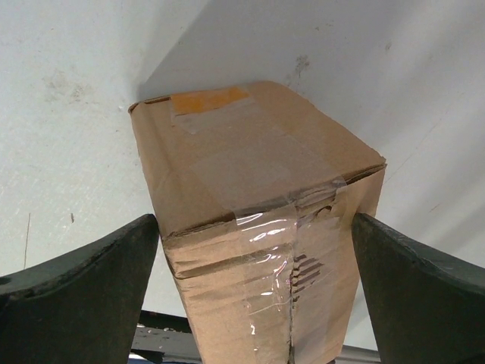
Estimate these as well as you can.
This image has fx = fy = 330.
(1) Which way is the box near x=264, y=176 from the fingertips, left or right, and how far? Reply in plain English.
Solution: The off-center distance of the box from the gripper centerline is 0.005m right.
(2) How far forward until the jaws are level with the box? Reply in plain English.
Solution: The forward offset of the box from the gripper's fingertips along the gripper's axis is 0.007m.
